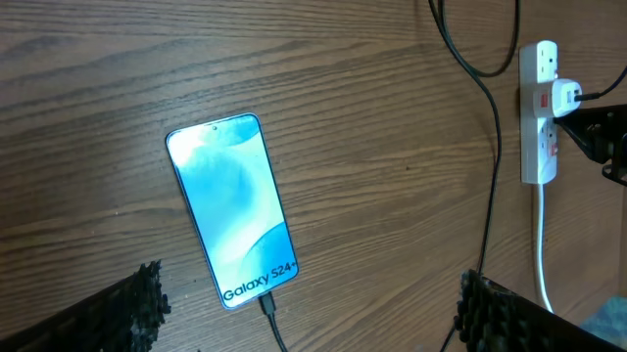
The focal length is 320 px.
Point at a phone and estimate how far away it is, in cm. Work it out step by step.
Pixel: (218, 154)
Opposite edges: (209, 122), (265, 291)
Size in pixels = √((265 − 209)² + (291 − 122)²) = 178 px
Real size ≈ 15.6 cm
Distance from the camera = focal length × real size ÷ size in pixels = 320 × 15.6 ÷ 178 = 28.0 cm
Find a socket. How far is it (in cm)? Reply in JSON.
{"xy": [539, 54], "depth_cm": 44.2}
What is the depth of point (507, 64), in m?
0.443
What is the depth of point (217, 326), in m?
0.278
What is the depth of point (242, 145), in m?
0.264
